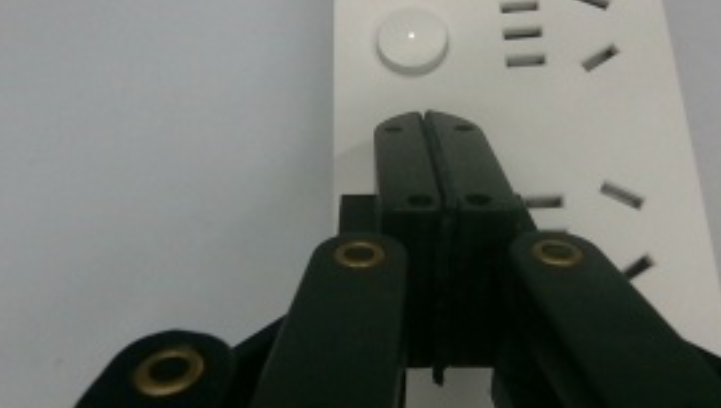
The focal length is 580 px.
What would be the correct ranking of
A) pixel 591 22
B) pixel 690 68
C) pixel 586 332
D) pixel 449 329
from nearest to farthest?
pixel 586 332 < pixel 449 329 < pixel 591 22 < pixel 690 68

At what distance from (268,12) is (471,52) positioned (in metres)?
0.080

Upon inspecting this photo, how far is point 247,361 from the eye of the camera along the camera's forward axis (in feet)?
0.225

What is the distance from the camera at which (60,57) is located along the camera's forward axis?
0.569 ft

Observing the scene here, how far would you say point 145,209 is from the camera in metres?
0.153

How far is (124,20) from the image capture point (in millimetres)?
174

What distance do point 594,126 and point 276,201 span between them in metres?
0.079

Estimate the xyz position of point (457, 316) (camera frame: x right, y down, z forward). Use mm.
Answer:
(14, 16, 84)

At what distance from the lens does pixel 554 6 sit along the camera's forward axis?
4.73 inches

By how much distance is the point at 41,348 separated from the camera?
0.477 ft

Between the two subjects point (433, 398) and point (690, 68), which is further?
point (690, 68)

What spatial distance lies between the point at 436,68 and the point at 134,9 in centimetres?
11.0

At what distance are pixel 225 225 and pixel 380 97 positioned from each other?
6.0 cm

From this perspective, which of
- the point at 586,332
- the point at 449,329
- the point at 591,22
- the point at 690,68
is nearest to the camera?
the point at 586,332

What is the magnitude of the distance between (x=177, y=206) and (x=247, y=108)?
32 mm

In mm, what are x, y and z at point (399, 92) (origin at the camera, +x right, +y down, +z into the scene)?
(7, -21, 108)

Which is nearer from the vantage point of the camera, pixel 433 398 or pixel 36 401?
pixel 433 398

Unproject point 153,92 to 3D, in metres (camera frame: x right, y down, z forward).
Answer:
(-0.058, -0.032, 0.164)

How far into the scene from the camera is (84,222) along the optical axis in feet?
0.507

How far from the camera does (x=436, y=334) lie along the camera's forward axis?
0.280 ft

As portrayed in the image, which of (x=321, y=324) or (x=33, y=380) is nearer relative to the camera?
(x=321, y=324)

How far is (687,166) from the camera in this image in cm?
10.6

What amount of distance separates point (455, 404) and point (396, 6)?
0.077m
